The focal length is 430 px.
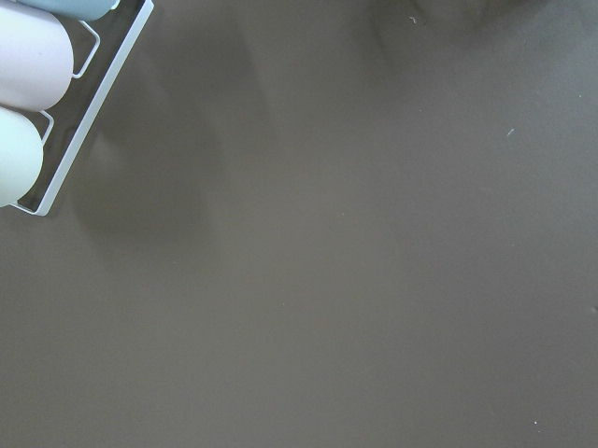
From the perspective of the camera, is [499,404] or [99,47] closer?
[499,404]

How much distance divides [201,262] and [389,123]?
20.9cm

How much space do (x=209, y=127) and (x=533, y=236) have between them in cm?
30.3

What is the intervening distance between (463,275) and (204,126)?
266mm

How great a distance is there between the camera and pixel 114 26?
16.01 inches

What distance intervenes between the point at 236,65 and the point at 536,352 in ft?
1.198

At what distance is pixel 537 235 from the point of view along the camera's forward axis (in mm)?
377

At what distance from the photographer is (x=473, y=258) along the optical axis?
377 mm

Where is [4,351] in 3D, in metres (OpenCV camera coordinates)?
(-0.261, 0.110, 0.382)

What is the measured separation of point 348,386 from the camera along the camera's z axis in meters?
0.369

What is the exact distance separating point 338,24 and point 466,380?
13.23 inches

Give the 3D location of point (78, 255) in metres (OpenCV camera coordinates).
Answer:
(-0.197, 0.026, 0.389)

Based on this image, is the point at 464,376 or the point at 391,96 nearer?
the point at 464,376

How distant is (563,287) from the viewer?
14.63 inches

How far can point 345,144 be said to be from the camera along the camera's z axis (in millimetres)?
391

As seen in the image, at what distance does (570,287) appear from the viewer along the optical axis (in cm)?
37.1

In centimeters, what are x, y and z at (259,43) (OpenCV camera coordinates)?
(-3.7, -17.0, 40.4)

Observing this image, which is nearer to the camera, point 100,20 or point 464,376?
point 464,376

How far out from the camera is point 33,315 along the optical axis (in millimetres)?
384

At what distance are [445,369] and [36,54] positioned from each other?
0.390m

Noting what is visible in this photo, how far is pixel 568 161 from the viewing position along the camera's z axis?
383 mm
